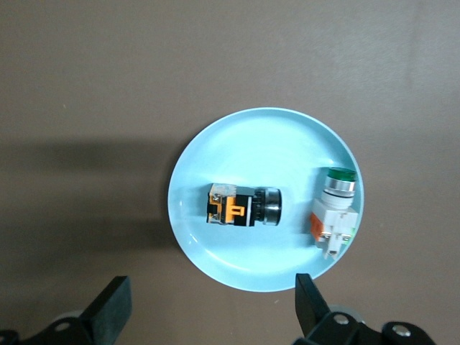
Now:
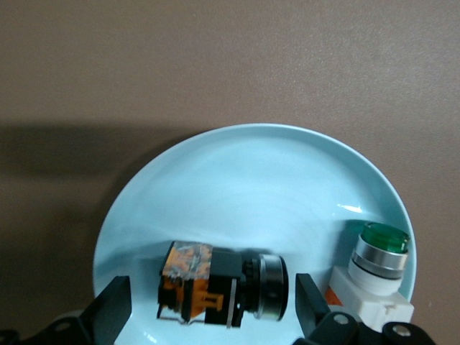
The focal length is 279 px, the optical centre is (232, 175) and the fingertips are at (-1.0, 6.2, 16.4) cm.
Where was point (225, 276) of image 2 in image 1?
[245, 195]
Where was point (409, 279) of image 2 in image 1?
[359, 202]
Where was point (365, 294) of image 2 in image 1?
[329, 208]
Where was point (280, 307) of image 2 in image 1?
[277, 216]
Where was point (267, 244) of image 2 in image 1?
[270, 184]
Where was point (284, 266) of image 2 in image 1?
[280, 194]
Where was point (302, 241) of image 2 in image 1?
[292, 181]
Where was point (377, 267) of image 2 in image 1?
[336, 190]
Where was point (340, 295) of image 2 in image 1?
[316, 213]
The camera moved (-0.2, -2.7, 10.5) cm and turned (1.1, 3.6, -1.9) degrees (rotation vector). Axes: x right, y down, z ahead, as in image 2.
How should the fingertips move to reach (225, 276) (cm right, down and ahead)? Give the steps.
In image 1: (245, 195)
Lens distortion: small
Without the rotation = (245, 195) rotated by (-1.1, -3.6, 1.9) degrees = (227, 201)
Parallax in y = 201 − 276 = -75 px
Pixels from centre = 201 − 175 = 26 px
Depth = (focal length × move down − pixels from centre × move ahead) ÷ parallax = (279 × (-2.7) − 26 × 10.5) ÷ (-75) = (-753.3 − 273) ÷ (-75) = -1026.3 ÷ (-75) = 13.7 cm
Right of the camera = (x − centre x) × depth ÷ focal length = (225 − 232) × 13.7 ÷ 279 = -0.3 cm
Down from the camera = (y − centre y) × depth ÷ focal length = (276 − 175) × 13.7 ÷ 279 = 5.0 cm
From the fingertips = (right, down, depth) − fingertips = (-0.3, 5.0, 13.7) − (-1.0, 6.2, 16.4) = (0.7, -1.2, -2.7) cm
If I closed now, would that point be between the fingertips? maybe
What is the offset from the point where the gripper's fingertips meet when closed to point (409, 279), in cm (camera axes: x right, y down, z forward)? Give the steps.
In image 1: (359, 202)
Lens distortion: small
Without the rotation = (359, 202) rotated by (-1.1, -3.6, 1.9) degrees = (338, 210)
Parallax in x = 338 − 409 = -71 px
Pixels from centre = 338 − 232 = 106 px
Depth = (focal length × move right − pixels from centre × move ahead) ÷ parallax = (279 × (-0.2) − 106 × 10.5) ÷ (-71) = (-55.8 − 1113) ÷ (-71) = -1168.8 ÷ (-71) = 16.5 cm
Right of the camera = (x − centre x) × depth ÷ focal length = (409 − 232) × 16.5 ÷ 279 = 10.5 cm
Down from the camera = (y − centre y) × depth ÷ focal length = (279 − 175) × 16.5 ÷ 279 = 6.2 cm
From the fingertips = (right, down, depth) − fingertips = (10.5, 6.2, 16.5) − (-1.0, 6.2, 16.4) = (11.5, 0.0, 0.1) cm
If I closed now, would that point be between the fingertips? no
